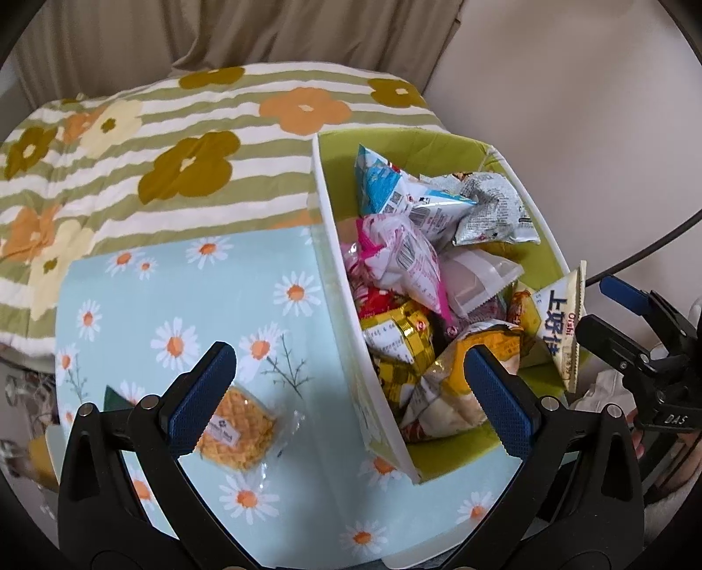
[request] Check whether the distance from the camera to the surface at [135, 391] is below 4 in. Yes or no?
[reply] no
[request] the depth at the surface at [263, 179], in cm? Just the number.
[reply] 59.9
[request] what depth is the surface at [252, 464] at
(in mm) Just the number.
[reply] 205
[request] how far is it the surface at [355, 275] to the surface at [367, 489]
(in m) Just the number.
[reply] 0.231
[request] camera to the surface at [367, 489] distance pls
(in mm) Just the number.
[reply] 216
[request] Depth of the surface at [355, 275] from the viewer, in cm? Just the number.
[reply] 23.1
